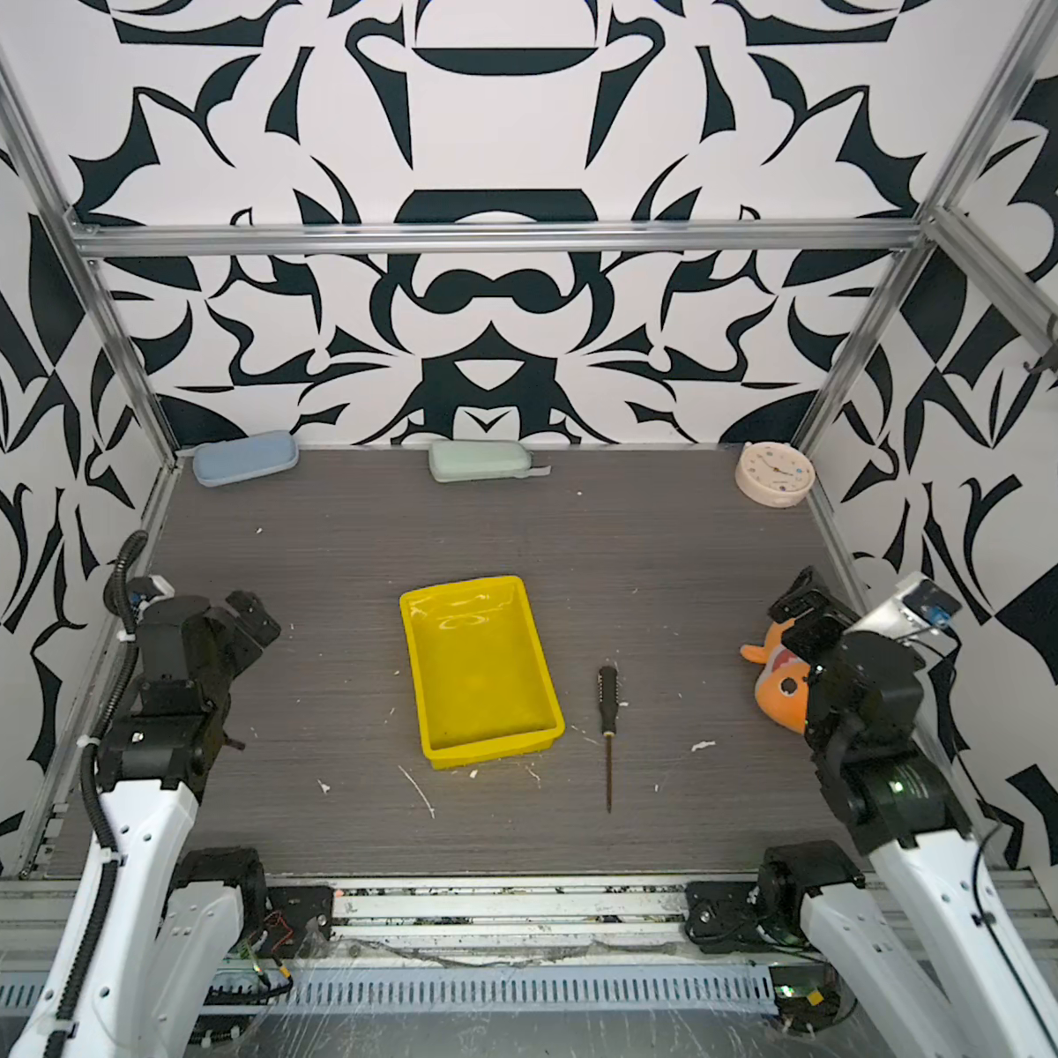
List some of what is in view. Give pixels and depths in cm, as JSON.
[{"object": "black handled screwdriver", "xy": [607, 683], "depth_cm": 92.3}, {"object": "yellow plastic bin", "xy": [482, 688], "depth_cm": 93.0}, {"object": "green eyeglass case", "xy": [449, 462], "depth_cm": 117.1}, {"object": "pink round clock", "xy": [773, 473], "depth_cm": 116.5}]
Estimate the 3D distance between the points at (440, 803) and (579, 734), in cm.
20.7
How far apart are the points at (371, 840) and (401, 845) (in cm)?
3.7
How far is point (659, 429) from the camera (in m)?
1.257
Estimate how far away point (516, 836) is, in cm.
81.4
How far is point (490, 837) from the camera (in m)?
0.816
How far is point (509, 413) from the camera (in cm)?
122.3
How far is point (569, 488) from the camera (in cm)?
117.8
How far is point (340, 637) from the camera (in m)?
1.014
